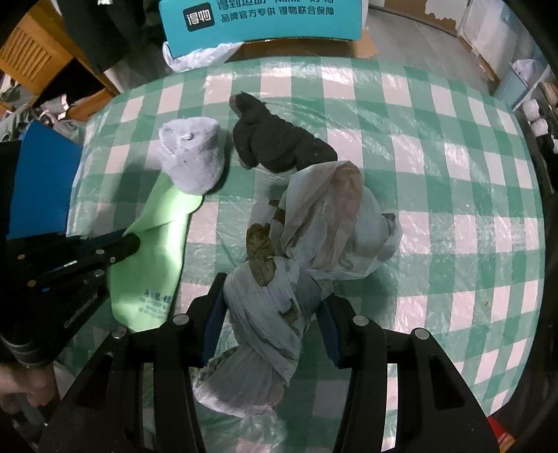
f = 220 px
How far does the camera sit from point <200, 276>?
A. 281 millimetres
B. 168 millimetres
C. 472 millimetres

B

Estimate depth: point <205, 357>.
A. 130 millimetres
B. 257 millimetres
C. 66 millimetres
D. 506 millimetres

C

Ranking point <256, 211> and point <342, 201> by distance from the camera, which comes out farther?
A. point <256, 211>
B. point <342, 201>

A

Estimate how far point <205, 357> lies from point <311, 290> in the physical scene.
A. 139 millimetres
B. 87 millimetres
C. 54 millimetres
D. 34 millimetres

C

Given point <311, 290> and point <441, 182>, return the one closer to the camera.
A. point <441, 182>
B. point <311, 290>

B

Estimate how far from the lens point <103, 247> is.
A. 331 millimetres
B. 125 millimetres
C. 203 millimetres

B

